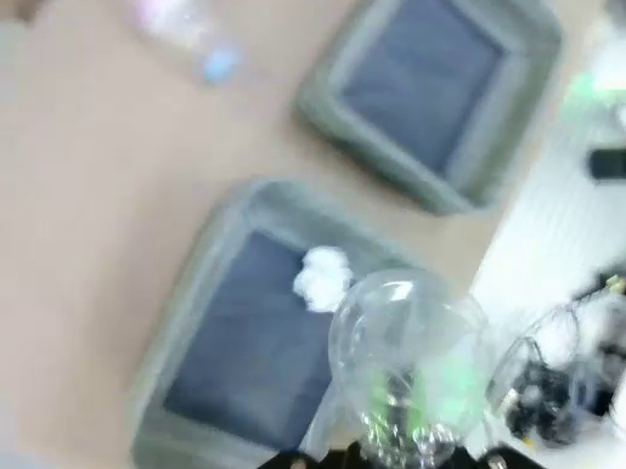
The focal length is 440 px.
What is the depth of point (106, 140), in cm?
34.1
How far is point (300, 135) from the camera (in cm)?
42.1
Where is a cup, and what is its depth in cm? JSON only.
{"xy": [404, 345], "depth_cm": 12.1}
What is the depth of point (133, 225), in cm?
36.7
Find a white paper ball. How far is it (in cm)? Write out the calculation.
Pixel: (322, 278)
Endpoints: (305, 306), (341, 249)
Apparent size = sqrt((341 - 305)^2 + (306 - 249)^2) = 67 px
Actual size ≈ 6.7 cm
Distance = focal length * actual size / apparent size = 440 * 6.7 / 67 = 44.0 cm
